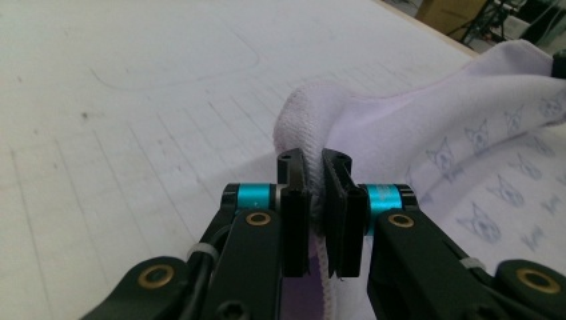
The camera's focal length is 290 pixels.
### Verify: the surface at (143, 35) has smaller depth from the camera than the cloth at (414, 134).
no

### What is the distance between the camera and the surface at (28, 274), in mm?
120 millimetres

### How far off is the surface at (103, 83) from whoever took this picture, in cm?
21.1 centimetres

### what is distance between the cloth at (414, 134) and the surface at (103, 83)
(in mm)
216 millimetres

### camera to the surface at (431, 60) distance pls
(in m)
0.386 metres

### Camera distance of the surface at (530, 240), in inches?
7.5 inches

